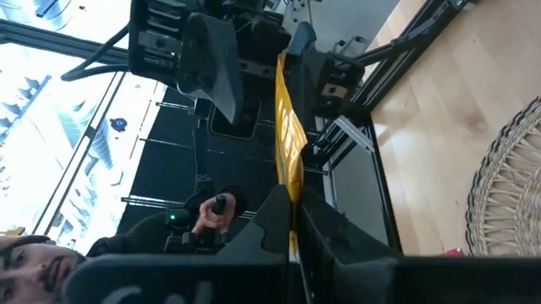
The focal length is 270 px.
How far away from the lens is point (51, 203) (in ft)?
6.786

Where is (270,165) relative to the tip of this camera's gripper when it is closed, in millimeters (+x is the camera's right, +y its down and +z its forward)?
(5, 115, 2423)

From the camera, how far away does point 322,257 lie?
0.068 m

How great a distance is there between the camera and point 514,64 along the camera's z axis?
0.365 meters

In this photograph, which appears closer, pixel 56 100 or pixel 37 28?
pixel 37 28

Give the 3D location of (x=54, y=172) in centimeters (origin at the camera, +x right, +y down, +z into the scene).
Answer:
(-177.9, 18.4, 224.6)

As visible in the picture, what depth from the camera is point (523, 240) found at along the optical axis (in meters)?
0.319

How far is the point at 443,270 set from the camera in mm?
34

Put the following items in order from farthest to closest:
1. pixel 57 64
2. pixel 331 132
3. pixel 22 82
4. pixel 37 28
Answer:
1. pixel 57 64
2. pixel 22 82
3. pixel 331 132
4. pixel 37 28

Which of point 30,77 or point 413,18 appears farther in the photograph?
point 30,77

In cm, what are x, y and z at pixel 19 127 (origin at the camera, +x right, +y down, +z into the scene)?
(-183.3, -16.7, 199.1)

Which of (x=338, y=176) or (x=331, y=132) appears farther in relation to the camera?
(x=338, y=176)

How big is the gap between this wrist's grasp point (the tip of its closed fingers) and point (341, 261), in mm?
54

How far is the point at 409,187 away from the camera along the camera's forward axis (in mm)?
521

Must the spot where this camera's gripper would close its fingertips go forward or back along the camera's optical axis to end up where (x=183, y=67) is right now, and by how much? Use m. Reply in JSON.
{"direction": "forward", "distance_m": 0.085}

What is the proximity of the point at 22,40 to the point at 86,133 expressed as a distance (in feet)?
7.349

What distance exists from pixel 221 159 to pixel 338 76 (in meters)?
2.217

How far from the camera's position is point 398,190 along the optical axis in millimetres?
551

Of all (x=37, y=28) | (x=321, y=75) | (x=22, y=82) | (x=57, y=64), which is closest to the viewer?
(x=321, y=75)

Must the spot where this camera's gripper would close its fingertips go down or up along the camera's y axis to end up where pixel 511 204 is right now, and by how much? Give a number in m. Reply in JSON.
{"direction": "down", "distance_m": 0.049}

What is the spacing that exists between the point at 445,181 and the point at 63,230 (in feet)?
11.229

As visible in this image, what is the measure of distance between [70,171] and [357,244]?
108.31 inches

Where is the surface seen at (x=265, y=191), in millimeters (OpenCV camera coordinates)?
(-22, 353, 2376)

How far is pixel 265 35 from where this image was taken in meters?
0.212

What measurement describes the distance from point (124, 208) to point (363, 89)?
1814 mm

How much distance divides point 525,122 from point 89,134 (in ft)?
9.466

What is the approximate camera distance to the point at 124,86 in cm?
301.3
